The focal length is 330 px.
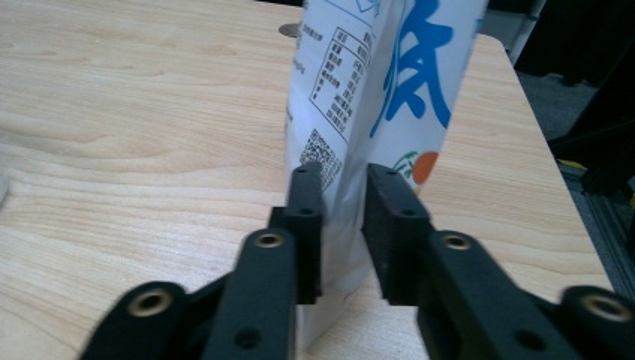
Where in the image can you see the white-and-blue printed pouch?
(375, 96)

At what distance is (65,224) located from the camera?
17.7cm

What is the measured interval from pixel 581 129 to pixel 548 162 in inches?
42.81

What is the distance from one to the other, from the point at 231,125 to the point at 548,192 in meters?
0.23

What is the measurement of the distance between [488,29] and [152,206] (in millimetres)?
1589

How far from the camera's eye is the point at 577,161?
110.3 cm

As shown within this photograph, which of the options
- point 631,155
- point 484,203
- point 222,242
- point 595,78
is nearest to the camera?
point 222,242

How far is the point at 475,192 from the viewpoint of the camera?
0.21m

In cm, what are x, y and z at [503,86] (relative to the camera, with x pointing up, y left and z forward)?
(9.3, -18.7, 32.4)

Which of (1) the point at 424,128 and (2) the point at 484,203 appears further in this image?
(2) the point at 484,203

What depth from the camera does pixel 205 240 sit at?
176mm

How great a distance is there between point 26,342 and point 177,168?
0.11m

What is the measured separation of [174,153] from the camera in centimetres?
22.3

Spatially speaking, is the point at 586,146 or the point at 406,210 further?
the point at 586,146

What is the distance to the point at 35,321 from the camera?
14.1 cm

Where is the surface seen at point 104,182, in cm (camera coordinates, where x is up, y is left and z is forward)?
(-0.2, 13.2, 20.1)

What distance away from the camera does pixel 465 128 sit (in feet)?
0.88

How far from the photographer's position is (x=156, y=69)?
306mm
